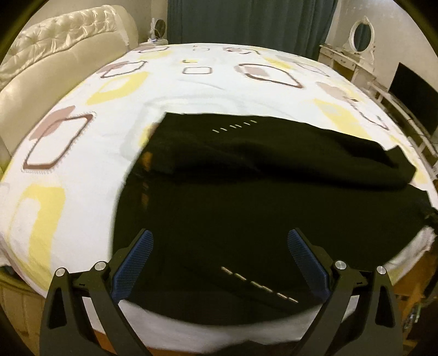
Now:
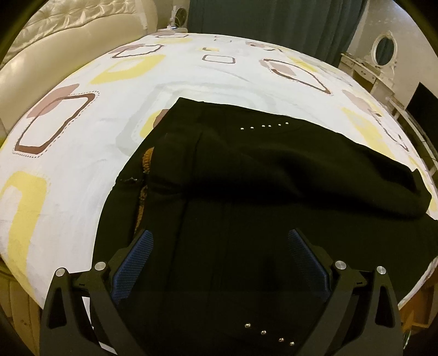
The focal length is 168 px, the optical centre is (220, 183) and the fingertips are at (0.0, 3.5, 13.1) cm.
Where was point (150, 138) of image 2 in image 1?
[146, 146]
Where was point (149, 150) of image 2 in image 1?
[147, 154]
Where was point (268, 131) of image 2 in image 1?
[239, 130]
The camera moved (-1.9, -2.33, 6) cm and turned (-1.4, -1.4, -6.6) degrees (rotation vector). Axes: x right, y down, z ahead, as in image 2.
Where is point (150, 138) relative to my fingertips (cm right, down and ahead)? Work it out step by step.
In image 1: (146, 146)
Lens distortion: small
Without the rotation = (146, 146) rotated by (1.4, 1.4, 6.6) degrees = (155, 134)
Shift in x = 155 − 150 = 5 px, too small to triangulate
Depth by eye ≈ 19.2 cm
Right of the camera ≈ -8.8 cm
Down from the camera ≈ -5.5 cm
Offset = (right, down, depth) − fingertips = (-8.8, -5.5, 19.2) − (0.0, 3.5, 13.1) = (-8.8, -9.0, 6.1) cm
Would the fingertips close on that exact spot? no
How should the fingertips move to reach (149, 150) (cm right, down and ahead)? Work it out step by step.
In image 1: (147, 154)
Lens distortion: small
Without the rotation = (147, 154) rotated by (1.4, 1.4, 6.6) degrees = (155, 142)
Shift in y = 142 − 150 = -8 px, too small to triangulate
Depth by eye ≈ 15.7 cm
Right of the camera ≈ -7.3 cm
Down from the camera ≈ -3.3 cm
Offset = (right, down, depth) − fingertips = (-7.3, -3.3, 15.7) − (0.0, 3.5, 13.1) = (-7.3, -6.8, 2.6) cm
Would the fingertips close on that exact spot? no
